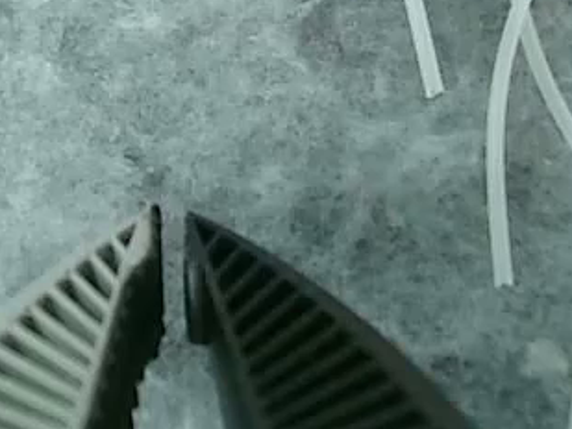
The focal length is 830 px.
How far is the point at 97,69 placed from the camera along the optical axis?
14.8 cm

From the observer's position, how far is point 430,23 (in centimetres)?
15.0

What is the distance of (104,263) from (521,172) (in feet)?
0.240

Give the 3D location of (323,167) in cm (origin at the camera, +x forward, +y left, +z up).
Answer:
(14.6, -0.6, 0.8)

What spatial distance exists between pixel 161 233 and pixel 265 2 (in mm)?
46

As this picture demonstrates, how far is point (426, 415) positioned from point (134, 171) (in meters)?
0.074

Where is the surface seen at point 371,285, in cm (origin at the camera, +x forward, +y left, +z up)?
(14.4, -1.4, -1.2)

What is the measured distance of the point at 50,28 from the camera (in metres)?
0.149

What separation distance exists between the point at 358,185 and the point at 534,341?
39 mm

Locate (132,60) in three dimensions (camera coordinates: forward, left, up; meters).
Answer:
(0.149, 0.028, 0.028)

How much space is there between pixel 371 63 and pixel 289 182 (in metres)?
0.026

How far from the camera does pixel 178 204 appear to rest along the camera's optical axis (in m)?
0.145

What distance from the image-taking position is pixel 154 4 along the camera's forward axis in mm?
150

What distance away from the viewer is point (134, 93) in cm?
14.8

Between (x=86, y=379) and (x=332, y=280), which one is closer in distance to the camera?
(x=86, y=379)

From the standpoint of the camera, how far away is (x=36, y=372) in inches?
3.86

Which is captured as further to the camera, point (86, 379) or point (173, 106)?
point (173, 106)

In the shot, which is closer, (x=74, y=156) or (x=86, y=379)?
(x=86, y=379)

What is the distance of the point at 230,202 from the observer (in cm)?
14.6

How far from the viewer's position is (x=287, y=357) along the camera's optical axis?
103 mm

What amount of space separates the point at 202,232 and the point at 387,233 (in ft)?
0.110
